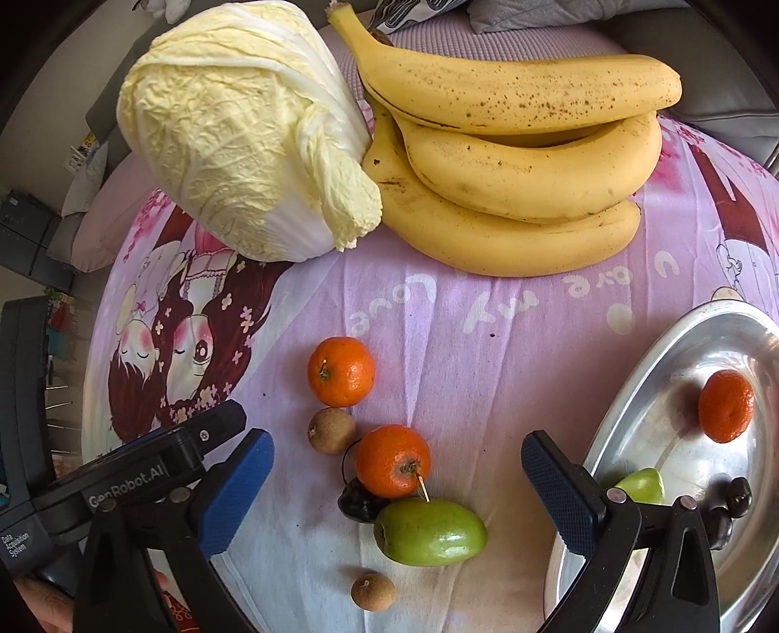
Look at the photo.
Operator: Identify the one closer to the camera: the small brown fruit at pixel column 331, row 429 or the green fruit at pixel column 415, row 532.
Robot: The green fruit.
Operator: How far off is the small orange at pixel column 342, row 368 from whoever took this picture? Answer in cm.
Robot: 14.6cm.
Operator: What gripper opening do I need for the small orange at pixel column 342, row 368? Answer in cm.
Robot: 3.5cm.
